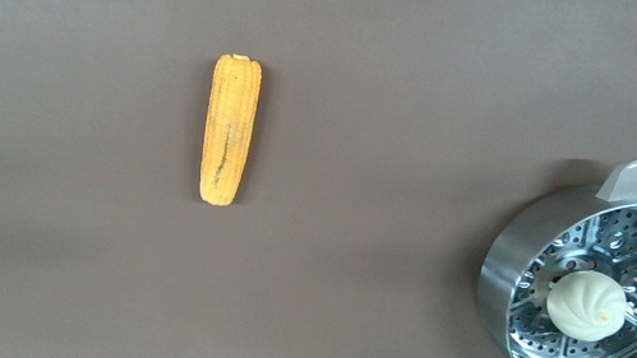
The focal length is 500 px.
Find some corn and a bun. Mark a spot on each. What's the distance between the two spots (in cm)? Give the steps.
Corn: at (230, 128), depth ≈ 49.2 cm
Bun: at (586, 305), depth ≈ 53.3 cm
Gap across the image ≈ 42.8 cm
Depth gap = 53.3 - 49.2 = 4.1 cm
Distance = √(gap across the image² + depth gap²) = √(42.8² + 4.1²) = 43.0 cm
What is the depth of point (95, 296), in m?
0.594
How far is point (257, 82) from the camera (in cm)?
49.0
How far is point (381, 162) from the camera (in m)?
0.541
